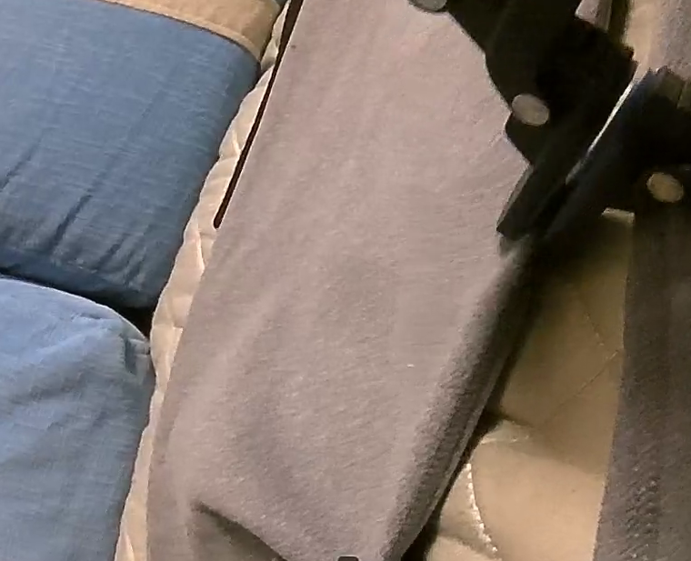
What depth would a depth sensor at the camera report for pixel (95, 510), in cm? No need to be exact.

About 36 centimetres from the camera.

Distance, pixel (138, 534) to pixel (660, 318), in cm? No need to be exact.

About 31 centimetres apart.

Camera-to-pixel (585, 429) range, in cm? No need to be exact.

13 centimetres or so.

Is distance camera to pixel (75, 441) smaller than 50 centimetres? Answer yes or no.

yes

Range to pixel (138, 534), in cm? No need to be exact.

It's about 34 centimetres away.

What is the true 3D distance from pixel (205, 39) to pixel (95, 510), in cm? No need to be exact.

They're about 29 centimetres apart.

